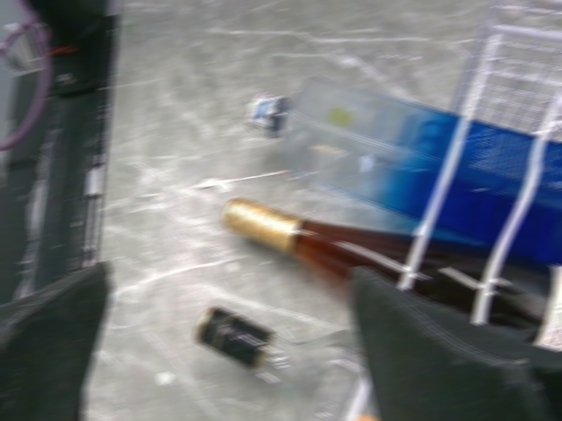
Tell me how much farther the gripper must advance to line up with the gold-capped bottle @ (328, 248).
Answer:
Approx. 3.8 inches
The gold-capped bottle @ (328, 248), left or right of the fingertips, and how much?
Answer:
Right 2.6 inches
